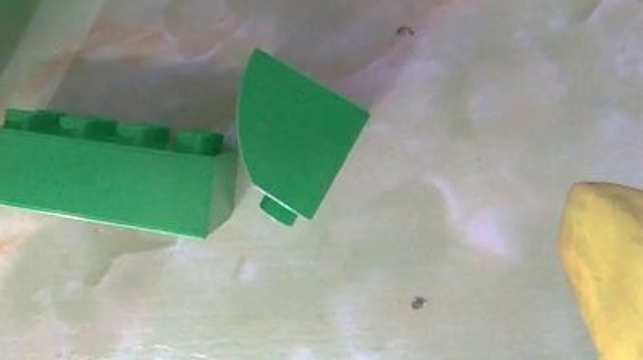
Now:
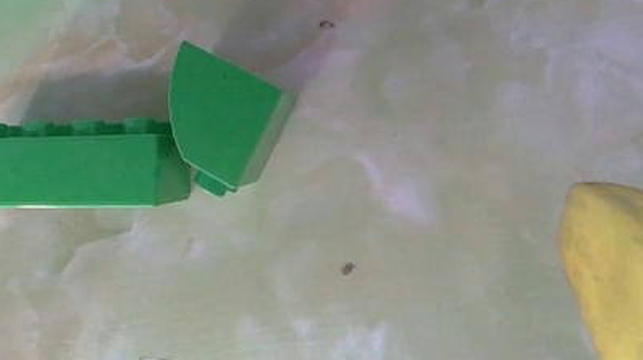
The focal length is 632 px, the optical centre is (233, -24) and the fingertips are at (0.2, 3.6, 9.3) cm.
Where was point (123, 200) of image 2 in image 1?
[172, 225]
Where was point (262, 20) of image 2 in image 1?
[332, 21]
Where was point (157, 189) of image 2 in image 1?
[210, 214]
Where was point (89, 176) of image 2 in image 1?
[134, 191]
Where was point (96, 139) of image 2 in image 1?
[144, 152]
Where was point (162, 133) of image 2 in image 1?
[220, 152]
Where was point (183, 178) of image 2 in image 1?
[232, 189]
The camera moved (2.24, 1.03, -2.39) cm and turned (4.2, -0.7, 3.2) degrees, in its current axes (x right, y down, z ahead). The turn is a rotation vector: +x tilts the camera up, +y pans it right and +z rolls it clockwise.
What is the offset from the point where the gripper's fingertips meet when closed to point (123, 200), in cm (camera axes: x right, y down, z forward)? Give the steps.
Same point in image 1: (172, 225)
Lens distortion: small
With the camera's turn undone = (172, 225) rotated by (-4.2, 0.7, -3.2) degrees = (194, 283)
Shift in y = 283 - 200 = 83 px
Pixels from centre = 283 - (-24) = 307 px
Depth = (focal length · move down - pixels from centre · move ahead) / shift = (632 · 1.03 - 307 · (-2.39)) / 83 = (650.96 - (-733.73)) / 83 = 1384.69 / 83 = 16.7 cm
Right of the camera = (x - centre x) · depth / focal length = (123 - 233) · 16.7 / 632 = -2.9 cm
Down from the camera = (y - centre y) · depth / focal length = (200 - (-24)) · 16.7 / 632 = 5.9 cm
From the fingertips = (right, down, depth) - fingertips = (-2.9, 5.9, 16.7) - (0.2, 3.6, 9.3) = (-3.1, 2.3, 7.4) cm
Is that point where the fingertips would close? no
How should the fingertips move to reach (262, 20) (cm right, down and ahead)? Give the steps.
Same point in image 1: (332, 21)
Lens distortion: small
With the camera's turn undone = (332, 21) rotated by (-4.2, 0.7, -3.2) degrees = (344, 62)
Shift in x = 344 - 262 = 82 px
Pixels from centre = 344 - 233 = 111 px
Depth = (focal length · move right - pixels from centre · move ahead) / shift = (632 · 2.24 - 111 · (-2.39)) / 82 = (1415.68 - (-265.29)) / 82 = 1680.97 / 82 = 20.5 cm
Right of the camera = (x - centre x) · depth / focal length = (262 - 233) · 20.5 / 632 = 0.9 cm
Down from the camera = (y - centre y) · depth / focal length = (20 - (-24)) · 20.5 / 632 = 1.4 cm
From the fingertips = (right, down, depth) - fingertips = (0.9, 1.4, 20.5) - (0.2, 3.6, 9.3) = (0.7, -2.2, 11.2) cm
Is that point where the fingertips would close? no
